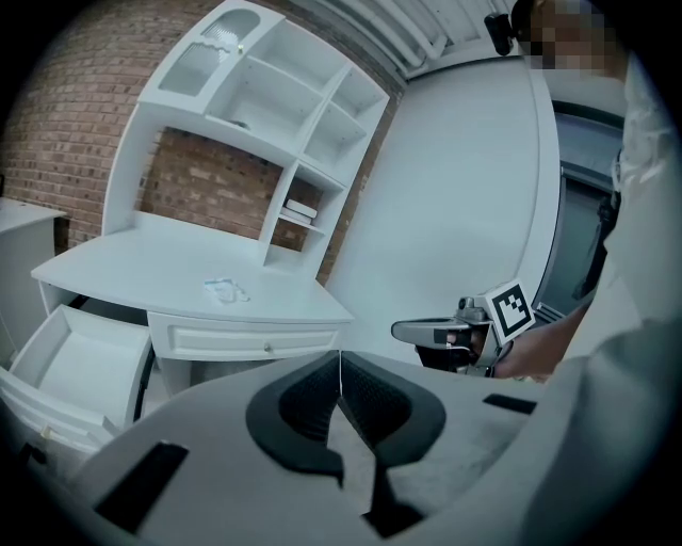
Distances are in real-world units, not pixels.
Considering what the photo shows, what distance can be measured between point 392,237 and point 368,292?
14.41 inches

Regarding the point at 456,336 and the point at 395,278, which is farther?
the point at 395,278

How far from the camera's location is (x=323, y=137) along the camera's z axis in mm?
784

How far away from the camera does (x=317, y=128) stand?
735 millimetres

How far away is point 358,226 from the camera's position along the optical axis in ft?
3.735

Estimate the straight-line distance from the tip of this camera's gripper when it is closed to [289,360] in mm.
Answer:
45

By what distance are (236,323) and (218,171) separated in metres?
0.808

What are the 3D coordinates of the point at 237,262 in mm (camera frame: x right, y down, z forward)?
(-441, -39, 625)

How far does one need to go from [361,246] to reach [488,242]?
0.733 meters

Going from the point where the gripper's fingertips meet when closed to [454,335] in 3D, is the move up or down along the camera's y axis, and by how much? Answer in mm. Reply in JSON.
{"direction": "down", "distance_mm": 32}

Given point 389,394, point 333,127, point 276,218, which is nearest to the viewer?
point 389,394

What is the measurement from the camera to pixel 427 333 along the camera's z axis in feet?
0.633

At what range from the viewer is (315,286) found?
2.483 feet

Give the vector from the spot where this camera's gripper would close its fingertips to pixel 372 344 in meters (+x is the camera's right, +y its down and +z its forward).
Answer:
(0.184, 0.377, 0.779)

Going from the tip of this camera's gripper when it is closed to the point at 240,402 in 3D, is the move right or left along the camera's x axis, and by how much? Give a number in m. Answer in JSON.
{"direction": "left", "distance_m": 0.044}

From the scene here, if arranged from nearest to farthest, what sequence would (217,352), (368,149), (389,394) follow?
(389,394)
(217,352)
(368,149)

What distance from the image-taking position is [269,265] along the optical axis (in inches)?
29.37

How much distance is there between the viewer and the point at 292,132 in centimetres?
69.2

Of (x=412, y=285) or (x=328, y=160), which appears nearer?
(x=412, y=285)

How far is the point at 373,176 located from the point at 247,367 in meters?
1.646

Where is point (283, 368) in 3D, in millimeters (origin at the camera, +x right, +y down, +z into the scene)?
(-29, 51, 75)

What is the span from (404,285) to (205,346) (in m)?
0.847

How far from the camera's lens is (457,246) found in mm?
630

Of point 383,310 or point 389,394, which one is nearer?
point 389,394

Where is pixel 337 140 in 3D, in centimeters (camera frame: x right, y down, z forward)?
(-1.5, -80.2, 81.9)

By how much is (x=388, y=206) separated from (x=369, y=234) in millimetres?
219

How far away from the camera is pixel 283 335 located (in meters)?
0.441
